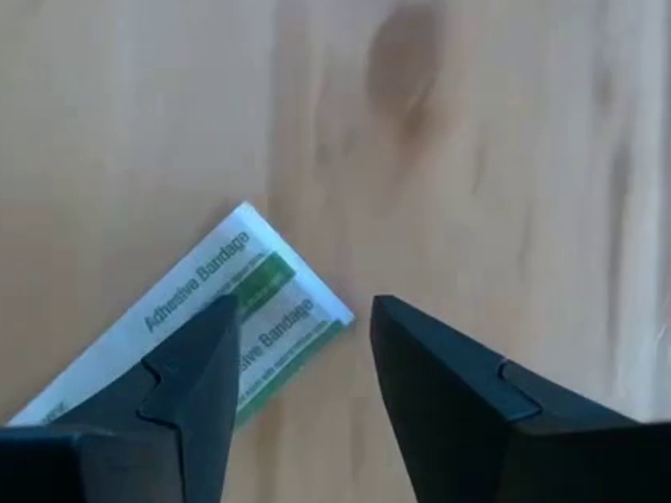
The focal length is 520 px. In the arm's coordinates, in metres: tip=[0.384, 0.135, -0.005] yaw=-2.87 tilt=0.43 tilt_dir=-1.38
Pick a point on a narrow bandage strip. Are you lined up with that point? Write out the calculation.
Narrow bandage strip: at (258, 285)
Spot straight below the gripper: (313, 315)
Offset right in the image ≈ -0.012 m
Offset up in the image ≈ 0.006 m
Image right, in the arm's axes = (cos(yaw), sin(yaw)) = (cos(-2.87), sin(-2.87)) = (-0.963, -0.268)
Image up, in the arm's axes = (-sin(yaw), cos(yaw)) = (0.268, -0.963)
Move = offset right × image right + offset up × image up = -0.012 × (-0.963, -0.268) + 0.006 × (0.268, -0.963) = (0.013, -0.003) m
Target = tip + move = (0.384, 0.135) + (0.013, -0.003) = (0.397, 0.132) m
Length of the move = √(0.013² + (-0.003)²) = 0.013 m
Lined up (within 0.02 m)? 0.013 < 0.02, so yes
